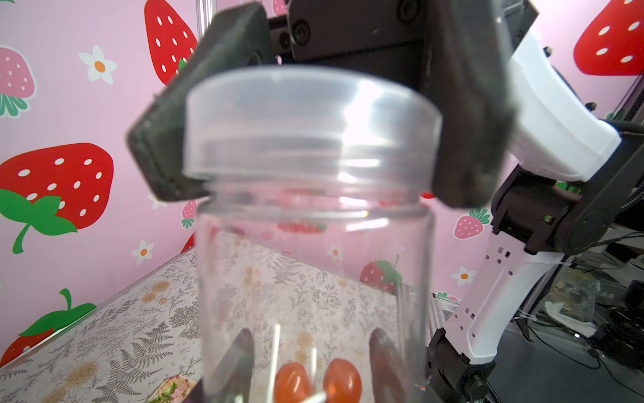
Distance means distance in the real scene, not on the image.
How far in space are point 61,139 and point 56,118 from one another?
35mm

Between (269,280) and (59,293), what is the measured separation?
65.7 centimetres

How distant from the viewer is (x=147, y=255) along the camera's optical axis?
2.087 feet

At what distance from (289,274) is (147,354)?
0.543m

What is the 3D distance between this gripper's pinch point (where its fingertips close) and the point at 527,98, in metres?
0.243

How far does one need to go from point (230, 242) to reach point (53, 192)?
581mm

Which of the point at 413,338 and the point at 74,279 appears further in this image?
the point at 74,279

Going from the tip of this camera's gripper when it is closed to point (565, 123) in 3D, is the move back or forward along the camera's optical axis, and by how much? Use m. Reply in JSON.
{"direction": "forward", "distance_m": 0.101}

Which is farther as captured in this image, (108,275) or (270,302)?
(108,275)

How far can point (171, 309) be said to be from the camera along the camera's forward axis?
1.773 feet

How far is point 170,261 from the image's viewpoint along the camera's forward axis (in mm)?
692

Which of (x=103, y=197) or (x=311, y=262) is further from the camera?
(x=103, y=197)

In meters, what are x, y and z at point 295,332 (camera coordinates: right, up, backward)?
(-0.006, -0.040, -0.078)

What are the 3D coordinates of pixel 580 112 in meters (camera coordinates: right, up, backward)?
(0.230, 0.079, -0.195)

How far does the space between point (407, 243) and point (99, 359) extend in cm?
62.3

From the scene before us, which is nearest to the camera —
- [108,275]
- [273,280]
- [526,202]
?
[273,280]

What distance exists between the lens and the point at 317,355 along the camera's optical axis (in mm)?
78

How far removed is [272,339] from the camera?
62mm

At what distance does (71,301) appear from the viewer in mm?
492

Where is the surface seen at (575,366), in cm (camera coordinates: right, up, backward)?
(60.6, -34.0, -51.9)

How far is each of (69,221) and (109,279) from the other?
0.537ft

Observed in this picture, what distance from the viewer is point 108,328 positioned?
48.3 cm

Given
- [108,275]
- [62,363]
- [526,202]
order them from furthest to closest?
[108,275] > [62,363] > [526,202]

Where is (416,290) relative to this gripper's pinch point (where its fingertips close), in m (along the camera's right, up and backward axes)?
(0.044, 0.018, -0.001)

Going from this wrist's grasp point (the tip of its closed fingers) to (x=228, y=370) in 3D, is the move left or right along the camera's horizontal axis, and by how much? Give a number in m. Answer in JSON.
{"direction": "left", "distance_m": 0.022}

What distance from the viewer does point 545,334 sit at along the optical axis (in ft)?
1.921

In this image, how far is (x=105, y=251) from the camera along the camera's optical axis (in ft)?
1.757
